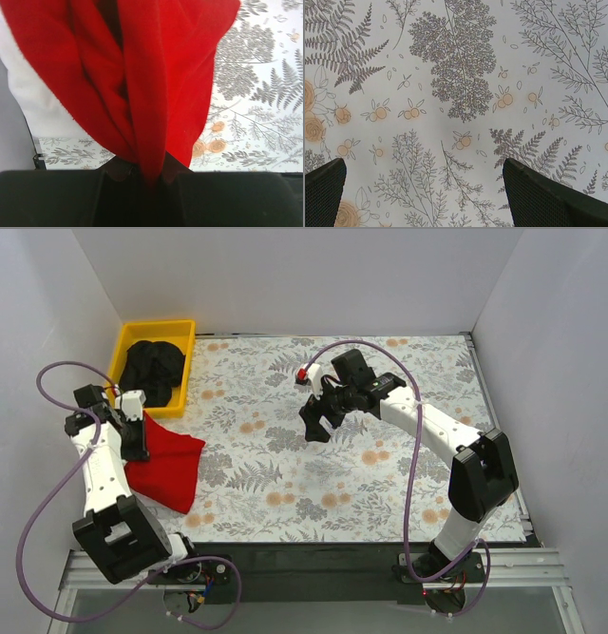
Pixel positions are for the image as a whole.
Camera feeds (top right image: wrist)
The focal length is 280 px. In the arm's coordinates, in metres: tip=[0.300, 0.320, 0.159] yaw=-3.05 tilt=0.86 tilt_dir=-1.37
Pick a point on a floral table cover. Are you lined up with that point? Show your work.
Floral table cover: pixel (433, 98)
Spot straight below the gripper: (443, 144)
Offset right in the picture ≈ -0.011 m
Offset up in the picture ≈ 0.048 m
Picture right, in the arm's axes = (cos(yaw), sin(yaw)) = (cos(-3.05), sin(-3.05)) = (-0.996, -0.091)
Picture up, in the arm's axes = (-sin(yaw), cos(yaw)) = (0.091, -0.996)
Move = offset right × picture right + offset up × picture up = -0.011 × (-0.996, -0.091) + 0.048 × (0.091, -0.996) = (0.015, -0.047) m
New position = tip + move = (0.300, 0.320) + (0.015, -0.047) = (0.315, 0.273) m
Length of the move = √(0.015² + (-0.047)²) = 0.049 m
Lined up (within 0.02 m)? 0.049 ≥ 0.02, so no
